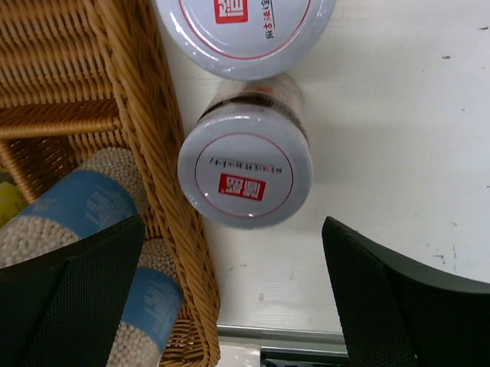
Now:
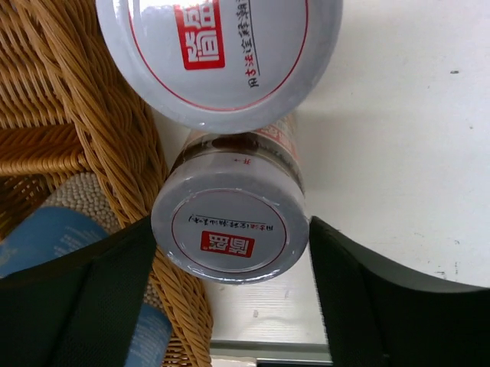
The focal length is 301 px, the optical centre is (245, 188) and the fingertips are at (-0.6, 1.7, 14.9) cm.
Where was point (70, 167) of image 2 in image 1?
[102, 133]
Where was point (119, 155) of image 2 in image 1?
[150, 118]
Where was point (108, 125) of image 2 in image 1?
[142, 90]
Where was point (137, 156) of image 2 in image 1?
[162, 126]
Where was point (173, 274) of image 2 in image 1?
[188, 236]
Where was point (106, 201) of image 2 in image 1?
[130, 170]
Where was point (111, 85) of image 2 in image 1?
[145, 58]
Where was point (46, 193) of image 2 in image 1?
[74, 166]
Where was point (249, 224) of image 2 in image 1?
[262, 166]
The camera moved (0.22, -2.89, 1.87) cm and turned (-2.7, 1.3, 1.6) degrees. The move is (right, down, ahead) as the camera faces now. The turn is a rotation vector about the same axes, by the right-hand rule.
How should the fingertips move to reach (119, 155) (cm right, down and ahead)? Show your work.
Match in image 1: (150, 118)
Lens distortion: small
With the camera's turn undone = (150, 118) rotated by (2.7, -1.3, -1.6) degrees = (139, 105)
Shift in y = 105 - 155 = -50 px
Pixels from centre = 105 - 188 = -83 px
Depth = (focal length × move down - pixels from centre × move ahead) / shift = (301 × (-2.89) - (-83) × 1.87) / (-50) = (-869.89 - (-155.21)) / (-50) = -714.68 / (-50) = 14.3 cm
Right of the camera = (x - centre x) × depth / focal length = (119 - 245) × 14.3 / 301 = -6.0 cm
Down from the camera = (y - centre y) × depth / focal length = (155 - 188) × 14.3 / 301 = -1.6 cm
Offset = (right, down, depth) - fingertips = (-6.0, -1.6, 14.3) - (-0.6, 1.7, 14.9) = (-5.4, -3.3, -0.6) cm
Is that point where the fingertips would close? no
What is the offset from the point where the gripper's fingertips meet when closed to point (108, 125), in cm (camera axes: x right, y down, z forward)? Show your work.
Match in image 1: (142, 90)
Lens distortion: small
With the camera's turn undone = (142, 90) rotated by (2.7, -1.3, -1.6) degrees = (130, 76)
Shift in y = 76 - 125 = -49 px
Pixels from centre = 76 - 188 = -112 px
Depth = (focal length × move down - pixels from centre × move ahead) / shift = (301 × (-2.89) - (-112) × 1.87) / (-49) = (-869.89 - (-209.44)) / (-49) = -660.45 / (-49) = 13.5 cm
Right of the camera = (x - centre x) × depth / focal length = (108 - 245) × 13.5 / 301 = -6.1 cm
Down from the camera = (y - centre y) × depth / focal length = (125 - 188) × 13.5 / 301 = -2.8 cm
Offset = (right, down, depth) - fingertips = (-6.1, -2.8, 13.5) - (-0.6, 1.7, 14.9) = (-5.5, -4.5, -1.4) cm
Is that point where the fingertips would close? no
